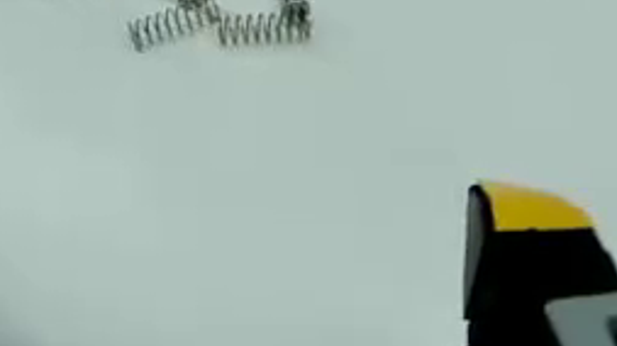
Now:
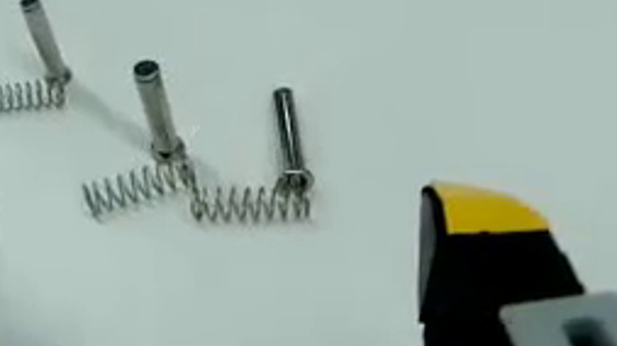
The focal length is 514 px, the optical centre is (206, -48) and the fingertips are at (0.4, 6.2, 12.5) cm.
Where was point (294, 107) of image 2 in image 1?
out of view
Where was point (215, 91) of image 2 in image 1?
out of view
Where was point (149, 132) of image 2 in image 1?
out of view
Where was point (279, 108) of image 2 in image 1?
out of view
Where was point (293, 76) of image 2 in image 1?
out of view
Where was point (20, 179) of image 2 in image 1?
[68, 34]
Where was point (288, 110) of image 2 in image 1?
out of view
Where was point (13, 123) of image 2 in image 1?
out of view
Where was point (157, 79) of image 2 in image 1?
out of view
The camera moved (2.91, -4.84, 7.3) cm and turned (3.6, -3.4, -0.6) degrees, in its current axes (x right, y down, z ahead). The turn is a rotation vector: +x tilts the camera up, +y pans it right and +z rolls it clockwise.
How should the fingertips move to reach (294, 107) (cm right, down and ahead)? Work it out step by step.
Match in image 1: out of view, so can't triangulate
Depth by eye ≈ 25.6 cm
Right of the camera ≈ 4.6 cm
Down from the camera ≈ 8.1 cm
From the fingertips = (right, down, depth) - fingertips = (4.6, 8.1, 25.6) - (0.4, 6.2, 12.5) = (4.2, 1.9, 13.1) cm
Would closing now pinch that exact spot? no
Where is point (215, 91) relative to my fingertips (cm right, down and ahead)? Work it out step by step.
Match in image 1: out of view, so can't triangulate
Depth by eye ≈ 27.3 cm
Right of the camera ≈ 0.5 cm
Down from the camera ≈ 7.6 cm
From the fingertips = (right, down, depth) - fingertips = (0.5, 7.6, 27.3) - (0.4, 6.2, 12.5) = (0.1, 1.4, 14.8) cm
Would closing now pinch that exact spot? no
